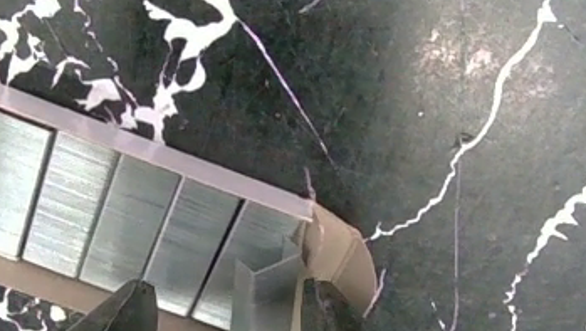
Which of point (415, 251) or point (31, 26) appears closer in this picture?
point (31, 26)

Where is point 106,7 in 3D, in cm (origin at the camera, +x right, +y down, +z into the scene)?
(-3.4, -2.9, 13.3)

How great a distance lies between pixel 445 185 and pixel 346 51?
0.116 ft

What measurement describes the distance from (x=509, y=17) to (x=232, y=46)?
50mm

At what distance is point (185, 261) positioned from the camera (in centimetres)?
15.3

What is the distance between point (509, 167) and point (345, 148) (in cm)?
3.3

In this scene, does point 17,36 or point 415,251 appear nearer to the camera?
point 17,36

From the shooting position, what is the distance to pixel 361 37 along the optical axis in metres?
0.135

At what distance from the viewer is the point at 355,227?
6.10 inches

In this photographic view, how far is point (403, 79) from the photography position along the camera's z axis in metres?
0.139

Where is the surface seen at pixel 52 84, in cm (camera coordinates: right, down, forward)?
(-4.7, -1.6, 14.2)

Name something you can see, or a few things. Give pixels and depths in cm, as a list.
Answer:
- staples (104,212): 14.7 cm

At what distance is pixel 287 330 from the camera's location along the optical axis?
15.8 centimetres

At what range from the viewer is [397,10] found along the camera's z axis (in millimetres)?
132

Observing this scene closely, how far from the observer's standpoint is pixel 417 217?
0.153 m

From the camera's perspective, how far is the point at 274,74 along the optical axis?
0.139 metres

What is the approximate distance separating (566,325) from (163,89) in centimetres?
10.4
